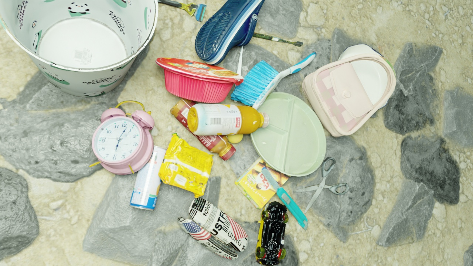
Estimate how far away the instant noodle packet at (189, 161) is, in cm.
74.6
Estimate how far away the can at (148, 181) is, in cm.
72.6
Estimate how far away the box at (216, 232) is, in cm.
75.7
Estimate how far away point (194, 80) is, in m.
0.720
